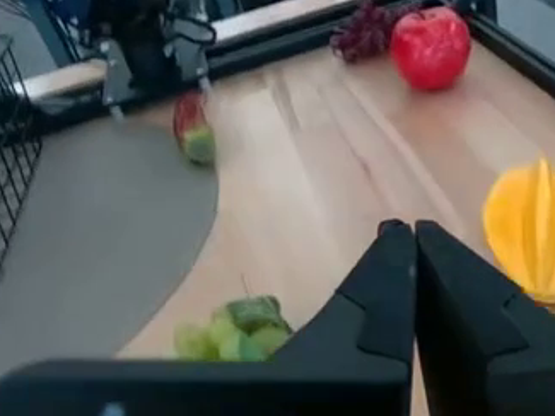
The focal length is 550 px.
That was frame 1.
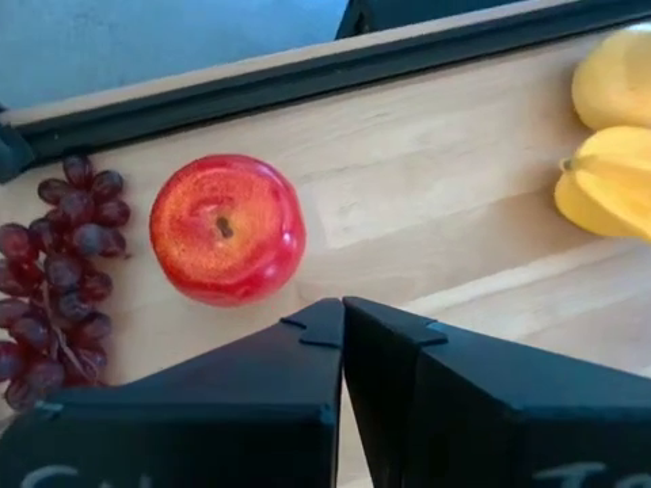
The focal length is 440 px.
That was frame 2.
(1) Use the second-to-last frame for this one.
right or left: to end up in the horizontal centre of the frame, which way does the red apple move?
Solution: left
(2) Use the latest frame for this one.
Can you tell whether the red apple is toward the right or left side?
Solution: left
